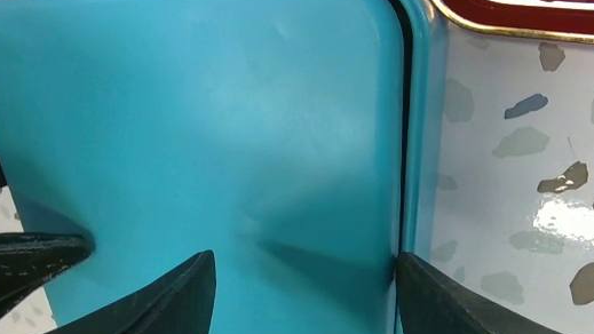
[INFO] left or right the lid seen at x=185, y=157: Left.
